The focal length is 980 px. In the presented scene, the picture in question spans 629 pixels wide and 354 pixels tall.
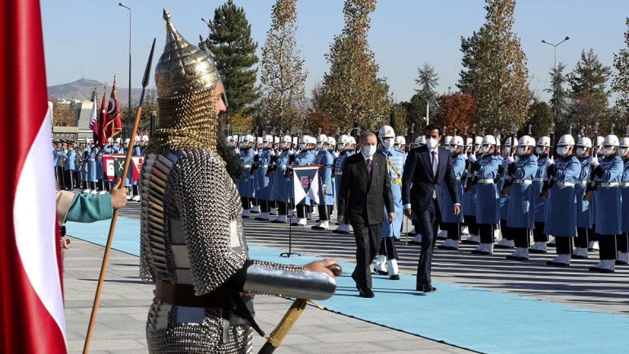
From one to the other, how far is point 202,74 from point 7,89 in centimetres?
150

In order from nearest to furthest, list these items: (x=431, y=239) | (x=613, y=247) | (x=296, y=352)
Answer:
(x=296, y=352) < (x=431, y=239) < (x=613, y=247)

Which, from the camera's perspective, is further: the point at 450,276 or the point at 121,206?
the point at 450,276

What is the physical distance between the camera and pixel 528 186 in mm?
17484

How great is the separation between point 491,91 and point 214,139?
39874mm

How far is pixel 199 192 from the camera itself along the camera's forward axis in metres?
3.31

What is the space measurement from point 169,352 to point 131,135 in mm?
1214

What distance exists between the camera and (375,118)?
61.7 metres

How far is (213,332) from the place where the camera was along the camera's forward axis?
3389mm

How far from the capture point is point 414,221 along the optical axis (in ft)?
66.6

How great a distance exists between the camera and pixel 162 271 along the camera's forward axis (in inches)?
138

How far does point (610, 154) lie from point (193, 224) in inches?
529

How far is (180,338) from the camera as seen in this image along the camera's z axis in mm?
3393

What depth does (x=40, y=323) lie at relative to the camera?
2223 millimetres

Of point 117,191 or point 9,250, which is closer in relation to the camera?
point 9,250

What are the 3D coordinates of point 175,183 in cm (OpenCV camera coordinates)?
(-48, 2, 338)

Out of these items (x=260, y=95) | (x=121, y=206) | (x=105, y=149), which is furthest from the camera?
(x=260, y=95)

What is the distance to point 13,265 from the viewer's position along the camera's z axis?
7.21ft

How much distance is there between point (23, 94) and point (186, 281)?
135 cm

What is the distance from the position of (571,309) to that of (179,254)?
8223 mm

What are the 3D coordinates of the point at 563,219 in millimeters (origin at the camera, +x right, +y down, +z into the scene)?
(4043, 690, 15922)

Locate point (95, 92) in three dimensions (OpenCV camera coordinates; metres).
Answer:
(-6.84, -2.63, 30.55)

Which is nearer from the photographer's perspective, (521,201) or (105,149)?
(521,201)
